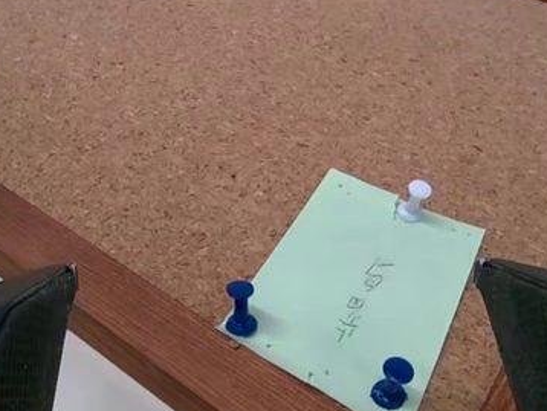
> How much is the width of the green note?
5.0 cm
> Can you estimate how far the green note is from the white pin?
3.6 cm
